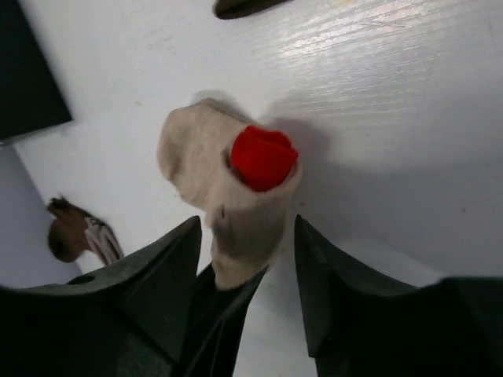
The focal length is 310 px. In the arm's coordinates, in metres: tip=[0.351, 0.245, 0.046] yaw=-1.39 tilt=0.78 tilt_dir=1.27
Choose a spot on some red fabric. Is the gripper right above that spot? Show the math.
Red fabric: pixel (264, 157)
Spot straight below the gripper: (246, 225)
Gap right in the picture ≈ 0.005 m
Gap up in the picture ≈ 0.036 m
Picture right, in the arm's axes = (cos(yaw), sin(yaw)) = (cos(-1.39), sin(-1.39)) = (0.180, -0.984)
Picture up, in the arm's axes = (-sin(yaw), cos(yaw)) = (0.984, 0.180)
Move = gap right * picture right + gap up * picture up = 0.005 * (0.180, -0.984) + 0.036 * (0.984, 0.180) = (0.036, 0.002) m
Goal = tip + move = (0.351, 0.245) + (0.036, 0.002) = (0.387, 0.247) m
Length of the move = sqrt(0.036^2 + 0.002^2) = 0.036 m
Lined up (within 0.02 m)? 0.036 >= 0.02, so no
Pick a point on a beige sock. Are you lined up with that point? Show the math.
Beige sock: pixel (247, 219)
Spot straight below the gripper: (246, 225)
Gap right in the picture ≈ 0.005 m
Gap up in the picture ≈ 0.008 m
Picture right, in the arm's axes = (cos(yaw), sin(yaw)) = (cos(-1.39), sin(-1.39)) = (0.180, -0.984)
Picture up, in the arm's axes = (-sin(yaw), cos(yaw)) = (0.984, 0.180)
Move = gap right * picture right + gap up * picture up = 0.005 * (0.180, -0.984) + 0.008 * (0.984, 0.180) = (0.009, -0.003) m
Goal = tip + move = (0.351, 0.245) + (0.009, -0.003) = (0.360, 0.242) m
Length of the move = sqrt(0.009^2 + (-0.003)^2) = 0.009 m
Lined up (within 0.02 m)? 0.009 < 0.02, so yes
